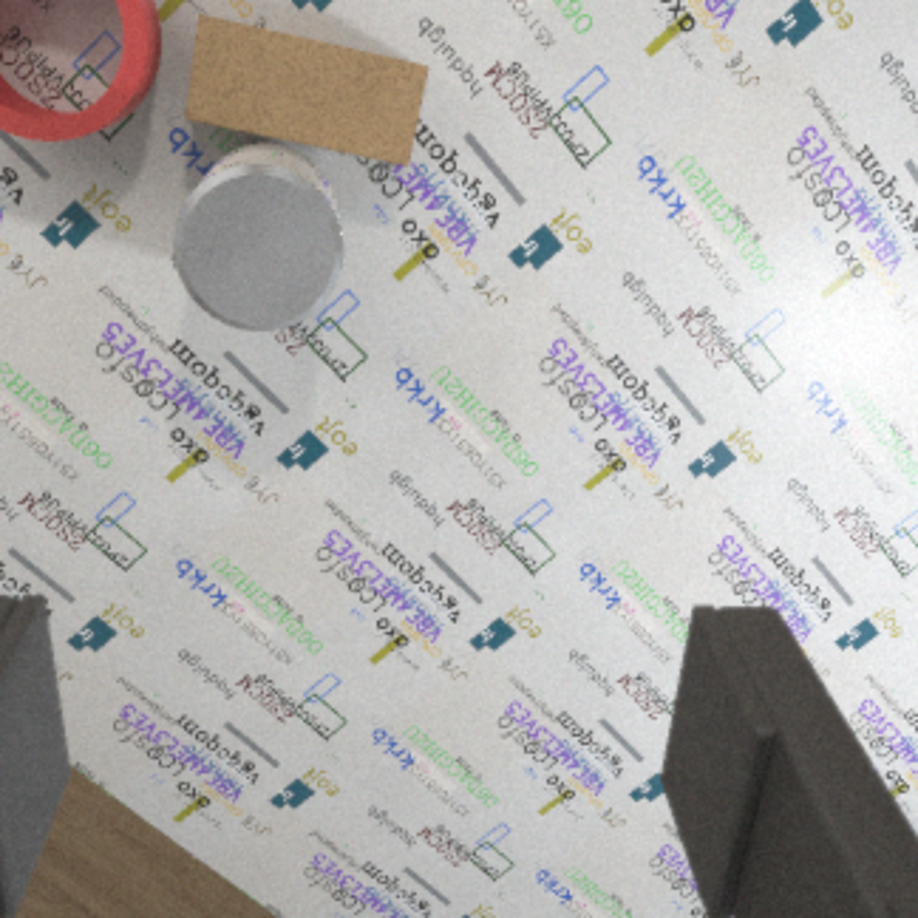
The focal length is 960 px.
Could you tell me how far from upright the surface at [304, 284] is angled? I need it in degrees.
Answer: 89
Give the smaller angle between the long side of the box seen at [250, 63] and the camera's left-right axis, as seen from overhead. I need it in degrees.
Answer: 13
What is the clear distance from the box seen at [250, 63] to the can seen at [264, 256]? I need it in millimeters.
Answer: 6
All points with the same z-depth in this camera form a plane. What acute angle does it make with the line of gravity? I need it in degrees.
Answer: 65
